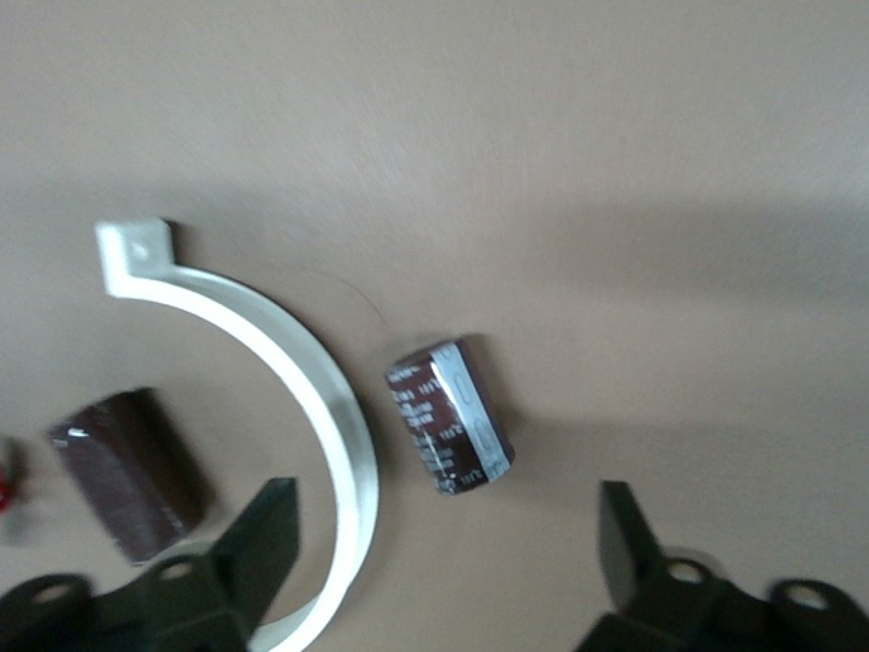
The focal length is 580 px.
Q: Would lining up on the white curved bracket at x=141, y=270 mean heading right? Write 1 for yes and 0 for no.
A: 0
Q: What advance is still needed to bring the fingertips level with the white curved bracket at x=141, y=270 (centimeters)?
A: 4.4
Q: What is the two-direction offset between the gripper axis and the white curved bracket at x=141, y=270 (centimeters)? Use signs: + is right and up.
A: (-11.0, 6.8)
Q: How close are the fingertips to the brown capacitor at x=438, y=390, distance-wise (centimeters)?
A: 3.7
